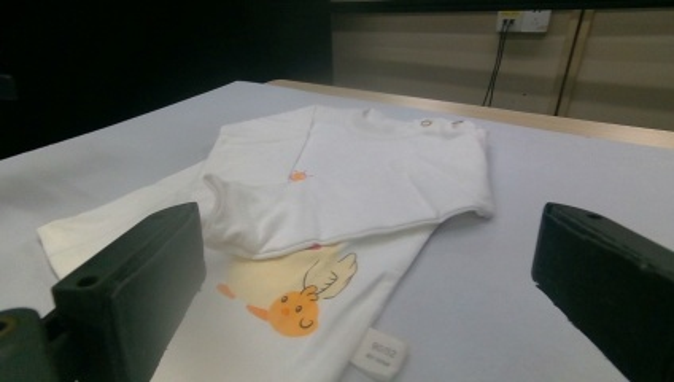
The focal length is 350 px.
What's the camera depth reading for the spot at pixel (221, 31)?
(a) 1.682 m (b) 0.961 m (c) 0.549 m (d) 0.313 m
b
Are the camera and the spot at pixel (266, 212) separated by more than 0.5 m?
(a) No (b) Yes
a
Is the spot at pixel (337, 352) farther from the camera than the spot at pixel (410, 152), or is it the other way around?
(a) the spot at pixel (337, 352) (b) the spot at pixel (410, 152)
b
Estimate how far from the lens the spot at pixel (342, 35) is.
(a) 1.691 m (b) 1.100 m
a
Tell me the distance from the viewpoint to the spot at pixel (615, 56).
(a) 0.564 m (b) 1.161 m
b
